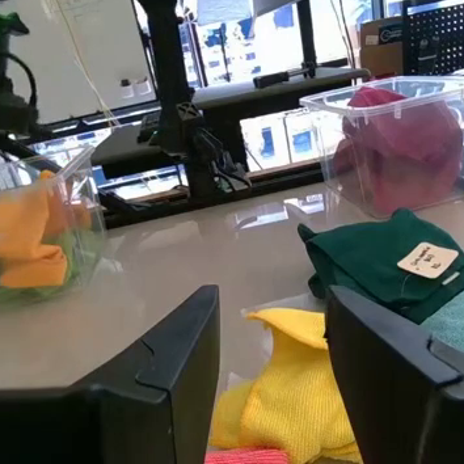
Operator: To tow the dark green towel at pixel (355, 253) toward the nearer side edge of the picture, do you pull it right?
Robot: yes
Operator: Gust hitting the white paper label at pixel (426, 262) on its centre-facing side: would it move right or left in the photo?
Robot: right
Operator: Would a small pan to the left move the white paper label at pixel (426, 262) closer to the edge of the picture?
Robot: yes
